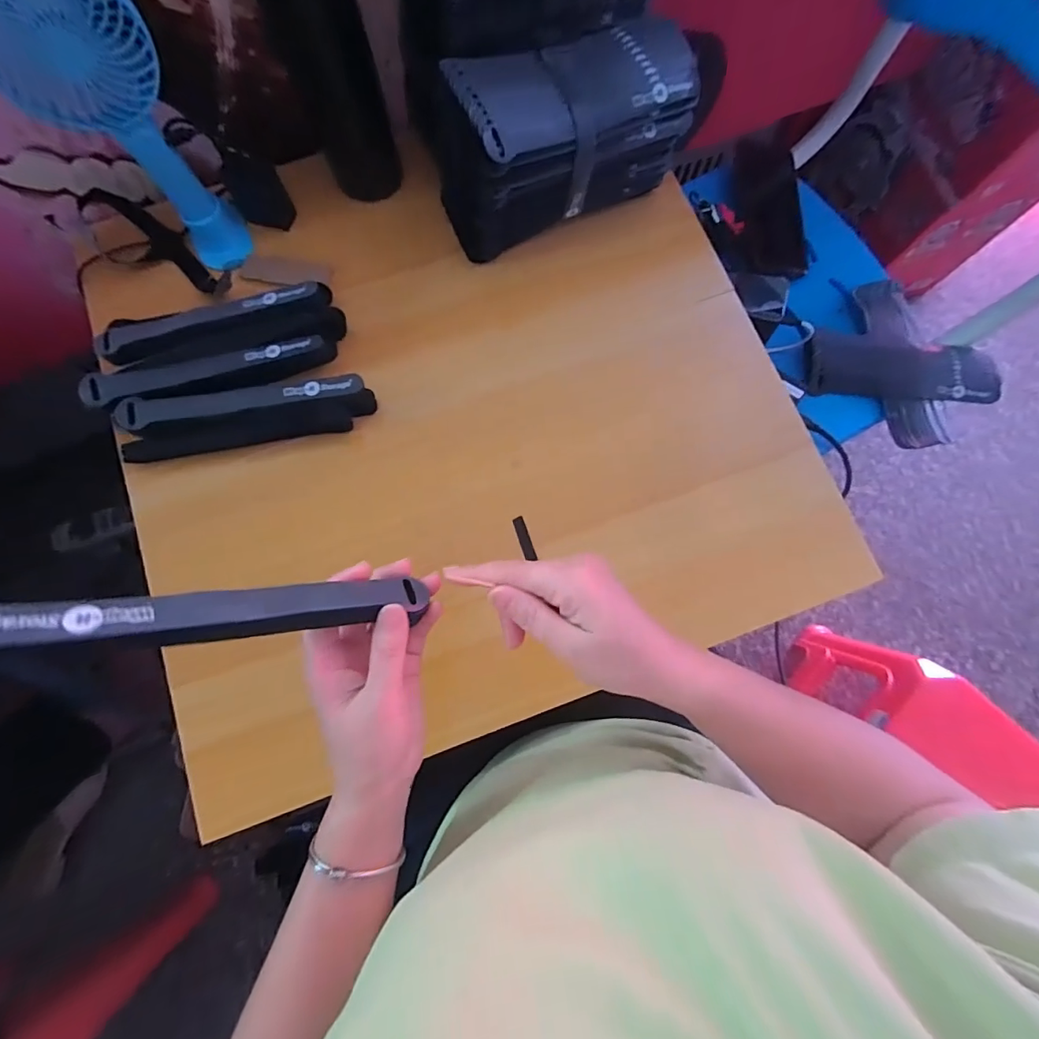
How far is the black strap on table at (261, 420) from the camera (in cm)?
42.2
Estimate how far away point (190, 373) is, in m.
0.411
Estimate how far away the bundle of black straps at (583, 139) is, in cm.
43.6
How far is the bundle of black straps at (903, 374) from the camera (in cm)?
52.8
